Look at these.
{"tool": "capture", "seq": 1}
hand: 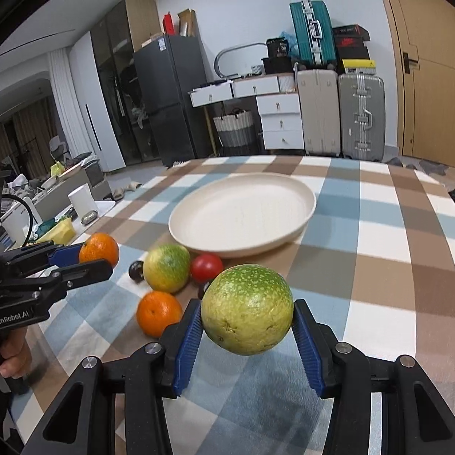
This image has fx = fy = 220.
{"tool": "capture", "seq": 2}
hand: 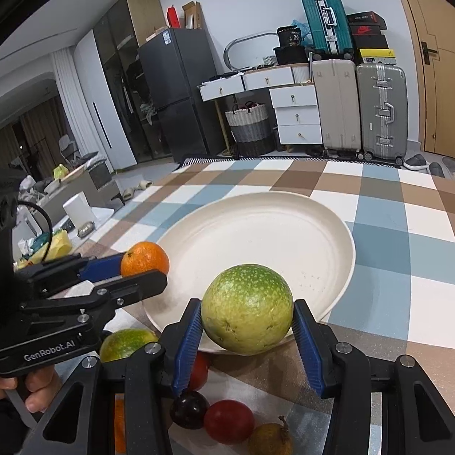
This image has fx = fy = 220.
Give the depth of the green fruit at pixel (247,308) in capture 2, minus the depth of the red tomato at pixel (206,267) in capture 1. -113 millimetres.
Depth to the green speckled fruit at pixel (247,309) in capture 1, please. 96 millimetres.
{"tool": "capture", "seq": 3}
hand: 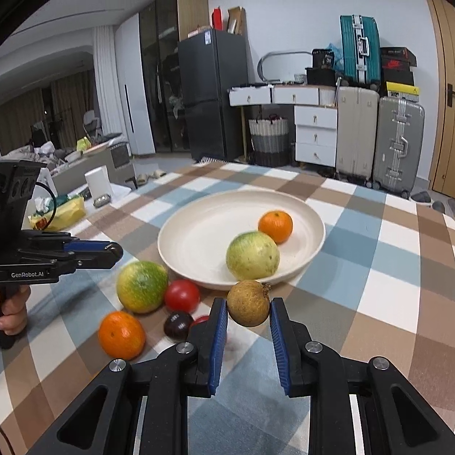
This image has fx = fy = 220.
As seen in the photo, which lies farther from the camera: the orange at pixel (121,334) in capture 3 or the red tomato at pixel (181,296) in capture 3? The red tomato.
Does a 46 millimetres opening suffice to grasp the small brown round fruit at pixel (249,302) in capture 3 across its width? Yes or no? Yes.
